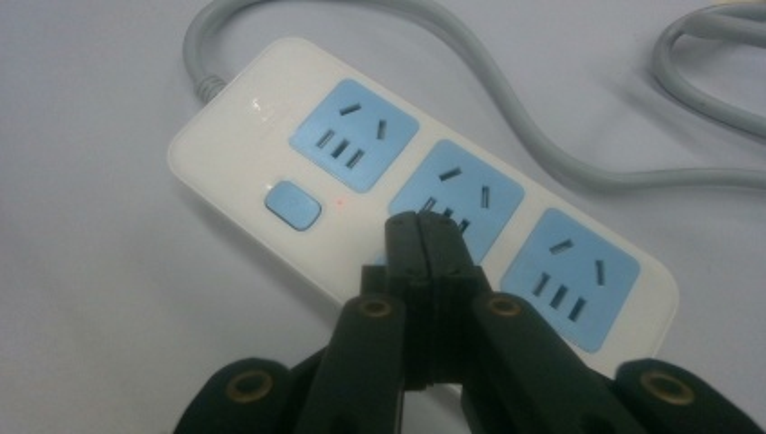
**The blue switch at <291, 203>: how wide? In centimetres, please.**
1.1 centimetres

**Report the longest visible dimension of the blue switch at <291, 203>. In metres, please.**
0.018 metres

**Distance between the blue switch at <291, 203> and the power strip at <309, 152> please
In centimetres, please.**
1.9 centimetres

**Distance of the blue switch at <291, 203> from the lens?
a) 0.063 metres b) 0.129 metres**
b) 0.129 metres

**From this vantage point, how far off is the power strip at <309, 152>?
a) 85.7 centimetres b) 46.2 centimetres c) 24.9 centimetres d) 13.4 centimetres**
d) 13.4 centimetres

